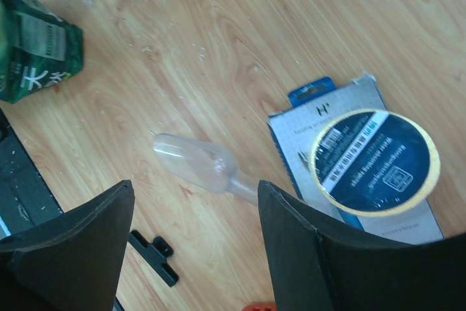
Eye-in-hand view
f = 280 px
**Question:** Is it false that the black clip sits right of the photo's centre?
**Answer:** yes

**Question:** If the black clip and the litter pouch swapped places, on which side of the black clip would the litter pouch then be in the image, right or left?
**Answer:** right

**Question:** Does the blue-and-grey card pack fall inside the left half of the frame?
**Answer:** no

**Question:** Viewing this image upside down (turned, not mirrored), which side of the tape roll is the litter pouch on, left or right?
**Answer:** right

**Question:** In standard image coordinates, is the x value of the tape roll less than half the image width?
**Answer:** no

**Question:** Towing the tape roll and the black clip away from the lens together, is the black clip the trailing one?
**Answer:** no

